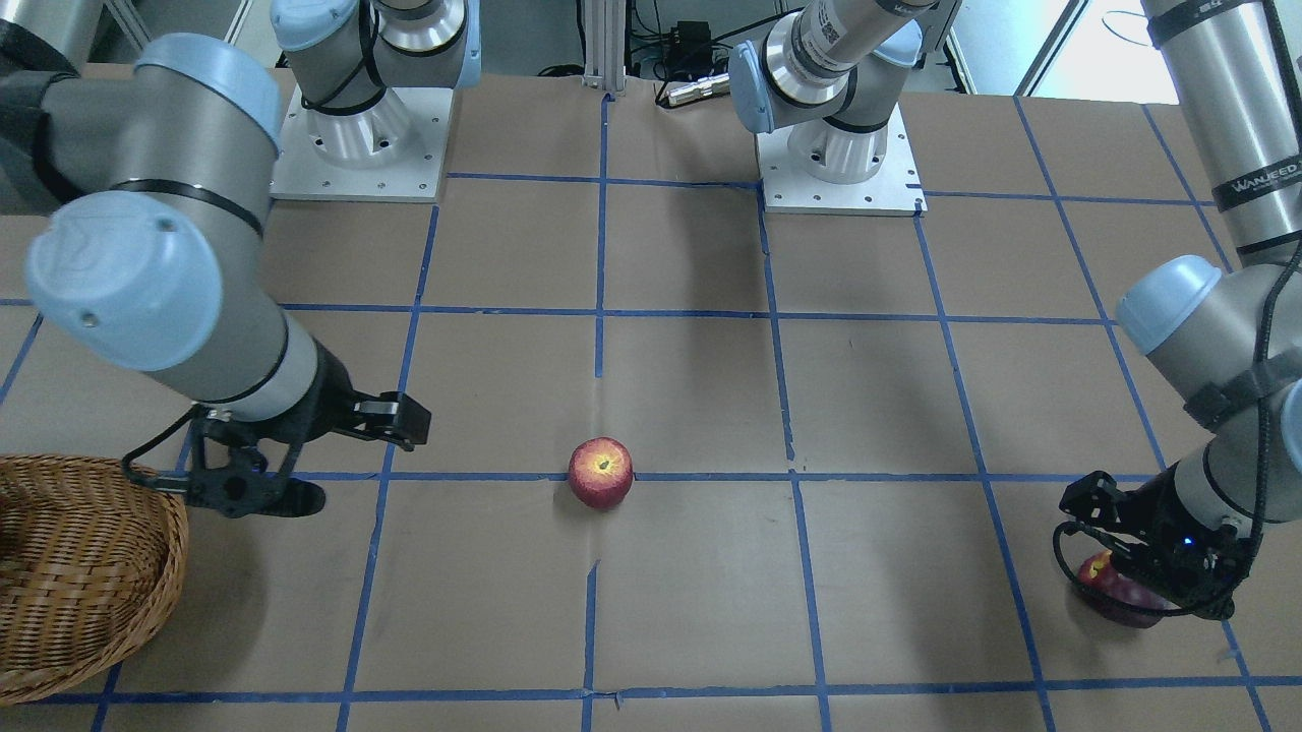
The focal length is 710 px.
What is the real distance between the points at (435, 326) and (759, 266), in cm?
46.1
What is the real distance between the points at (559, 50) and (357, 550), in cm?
192.5
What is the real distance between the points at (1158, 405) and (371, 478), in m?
1.008
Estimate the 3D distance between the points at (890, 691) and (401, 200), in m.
0.909
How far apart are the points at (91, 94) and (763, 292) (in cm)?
77.2
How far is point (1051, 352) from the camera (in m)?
0.978
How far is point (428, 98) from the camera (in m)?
1.146
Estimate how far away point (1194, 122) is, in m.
0.583
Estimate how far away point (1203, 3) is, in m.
0.552
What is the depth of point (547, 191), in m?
1.081
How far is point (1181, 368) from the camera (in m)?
0.521
